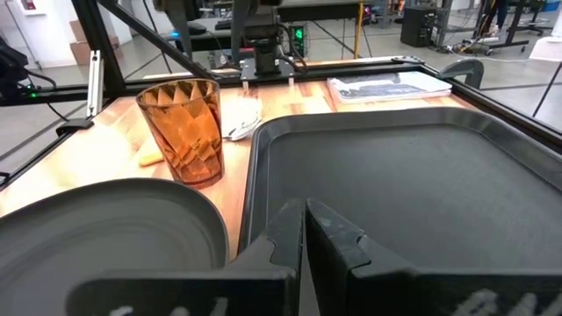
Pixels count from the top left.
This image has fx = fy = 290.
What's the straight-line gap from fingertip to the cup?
About 9.0 inches from the cup.

